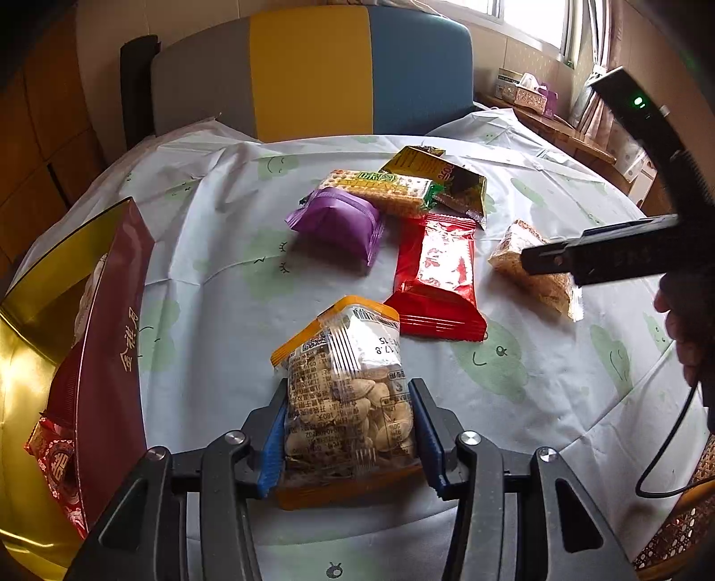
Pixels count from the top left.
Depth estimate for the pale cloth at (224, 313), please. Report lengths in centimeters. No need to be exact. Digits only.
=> 16
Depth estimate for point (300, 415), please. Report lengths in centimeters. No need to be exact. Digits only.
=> 9
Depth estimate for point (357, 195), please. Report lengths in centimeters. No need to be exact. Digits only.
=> 20
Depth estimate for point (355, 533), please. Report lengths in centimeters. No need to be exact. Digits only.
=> 9
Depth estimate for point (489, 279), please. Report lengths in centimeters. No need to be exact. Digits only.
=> 18
